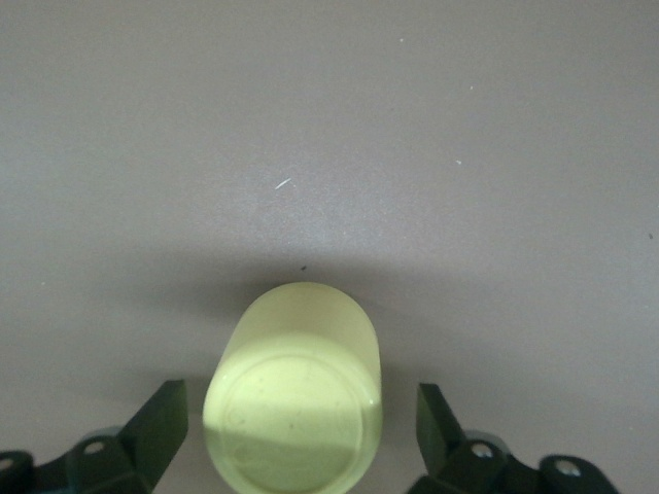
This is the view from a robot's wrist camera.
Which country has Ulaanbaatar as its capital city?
Ulaanbaatar is the capital city of Mongolia.
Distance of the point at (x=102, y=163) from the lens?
201 millimeters
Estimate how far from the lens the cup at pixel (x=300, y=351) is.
120 millimeters
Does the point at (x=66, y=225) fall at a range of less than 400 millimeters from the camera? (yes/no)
yes
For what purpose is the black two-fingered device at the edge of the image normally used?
Grasping and holding objects
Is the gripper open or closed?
The gripper is open.
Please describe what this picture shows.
A pale yellow-green, cup-like object rests on a plain grey surface between the two black fingers of a gripper.
